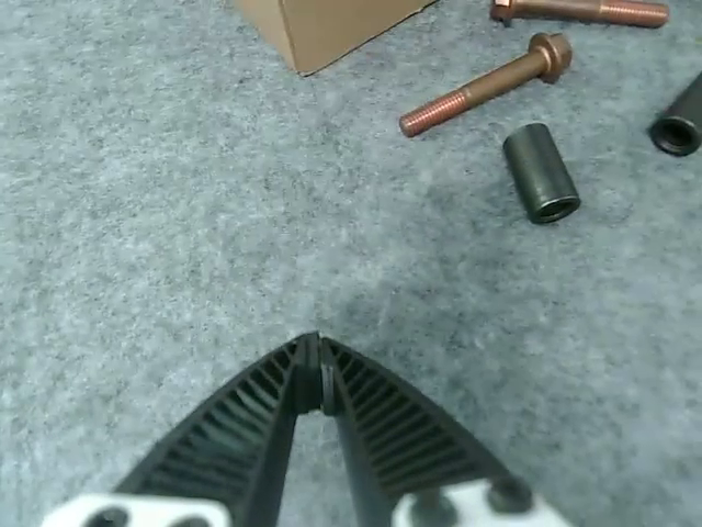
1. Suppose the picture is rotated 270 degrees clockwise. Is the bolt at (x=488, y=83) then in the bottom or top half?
top
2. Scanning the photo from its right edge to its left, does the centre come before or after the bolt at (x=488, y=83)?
after
